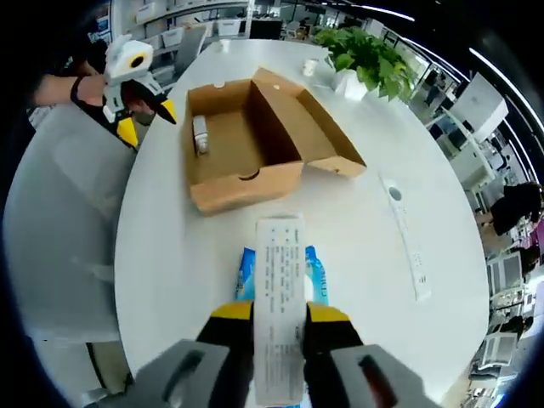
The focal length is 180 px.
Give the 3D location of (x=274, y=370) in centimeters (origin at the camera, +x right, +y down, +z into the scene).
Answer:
(-0.3, 8.1, 7.1)

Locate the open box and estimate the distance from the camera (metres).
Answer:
(246, 141), 0.348 metres

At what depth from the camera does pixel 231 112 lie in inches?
15.19

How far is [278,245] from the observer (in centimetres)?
9.9

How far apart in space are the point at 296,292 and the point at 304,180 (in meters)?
0.271

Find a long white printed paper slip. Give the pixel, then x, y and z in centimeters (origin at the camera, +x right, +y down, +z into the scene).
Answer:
[280,297], at (0.0, 4.1, 8.7)

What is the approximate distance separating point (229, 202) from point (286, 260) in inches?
7.26

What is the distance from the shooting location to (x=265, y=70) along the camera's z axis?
1.046 ft

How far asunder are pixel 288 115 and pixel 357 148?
206 mm

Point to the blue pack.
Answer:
[251, 274]

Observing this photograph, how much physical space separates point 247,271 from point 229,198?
104 mm

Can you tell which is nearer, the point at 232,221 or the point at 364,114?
the point at 232,221

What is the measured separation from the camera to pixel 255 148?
0.343m

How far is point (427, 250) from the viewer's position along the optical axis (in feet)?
1.045

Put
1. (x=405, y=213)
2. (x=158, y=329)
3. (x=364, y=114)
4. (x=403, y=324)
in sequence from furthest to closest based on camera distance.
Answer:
1. (x=364, y=114)
2. (x=405, y=213)
3. (x=403, y=324)
4. (x=158, y=329)

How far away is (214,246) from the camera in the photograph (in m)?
0.258

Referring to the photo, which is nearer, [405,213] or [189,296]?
[189,296]

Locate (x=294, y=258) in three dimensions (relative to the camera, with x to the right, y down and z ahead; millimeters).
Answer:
(8, 22, 96)

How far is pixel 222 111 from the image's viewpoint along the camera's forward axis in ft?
1.243

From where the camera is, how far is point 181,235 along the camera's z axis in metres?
0.254
